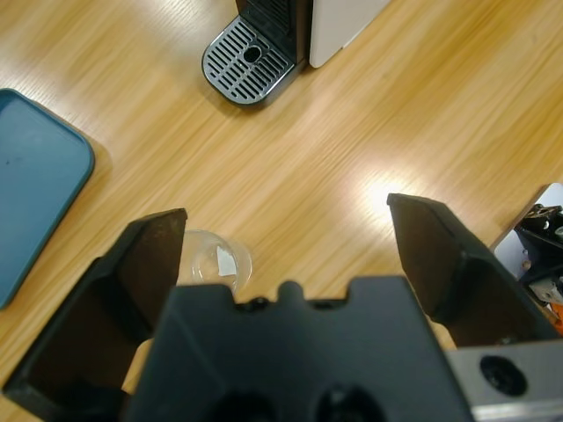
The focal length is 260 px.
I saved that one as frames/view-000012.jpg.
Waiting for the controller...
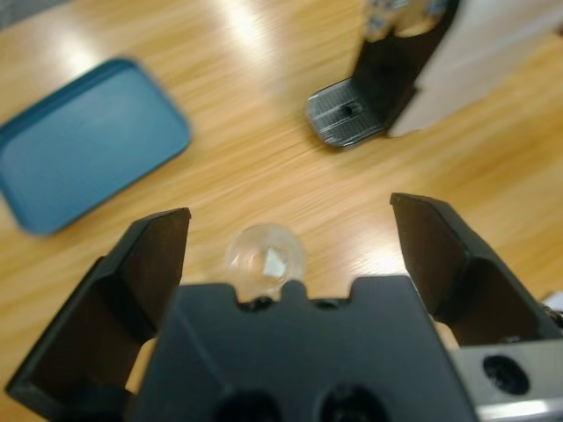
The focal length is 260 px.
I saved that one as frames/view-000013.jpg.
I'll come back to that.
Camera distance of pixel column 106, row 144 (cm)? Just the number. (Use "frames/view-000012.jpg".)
30.2
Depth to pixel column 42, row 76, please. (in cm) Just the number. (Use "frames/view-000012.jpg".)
30.9
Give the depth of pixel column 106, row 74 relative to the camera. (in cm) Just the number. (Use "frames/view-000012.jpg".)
30.6
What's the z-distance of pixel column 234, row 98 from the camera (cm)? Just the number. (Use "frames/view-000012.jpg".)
27.3
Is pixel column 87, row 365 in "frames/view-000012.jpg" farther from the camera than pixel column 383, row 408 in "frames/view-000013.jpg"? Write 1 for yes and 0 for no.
1
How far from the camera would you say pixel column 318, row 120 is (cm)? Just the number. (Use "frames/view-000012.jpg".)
29.6
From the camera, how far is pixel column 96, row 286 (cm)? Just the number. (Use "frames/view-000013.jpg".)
6.9
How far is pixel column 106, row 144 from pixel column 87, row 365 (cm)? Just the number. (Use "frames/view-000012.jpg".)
31.5
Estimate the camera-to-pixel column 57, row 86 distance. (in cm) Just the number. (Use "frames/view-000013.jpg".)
35.3
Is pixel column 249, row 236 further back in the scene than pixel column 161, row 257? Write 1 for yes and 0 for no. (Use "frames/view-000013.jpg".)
1
